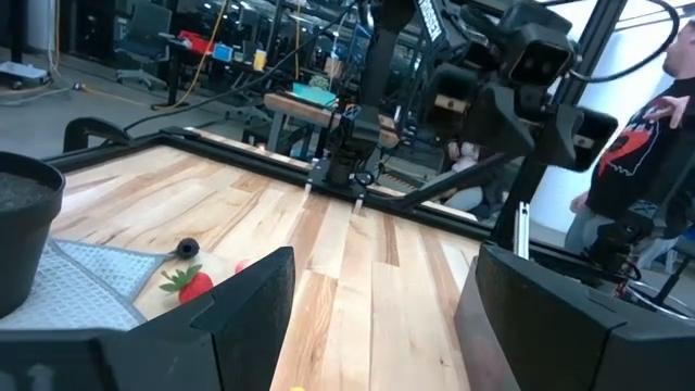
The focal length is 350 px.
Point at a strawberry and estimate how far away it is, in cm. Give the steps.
Pixel: (191, 282)
Edges: (162, 289), (210, 280)
Span in pixels = √((210 − 162)² + (289 − 280)²) = 49 px
True span ≈ 4.3 cm
Distance = focal length × true span / span in pixels = 350 × 4.3 / 49 = 30.7 cm
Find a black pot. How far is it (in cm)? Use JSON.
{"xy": [25, 222], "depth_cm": 23.7}
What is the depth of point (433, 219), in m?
0.76
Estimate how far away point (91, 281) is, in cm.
31.9
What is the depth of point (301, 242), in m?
0.52
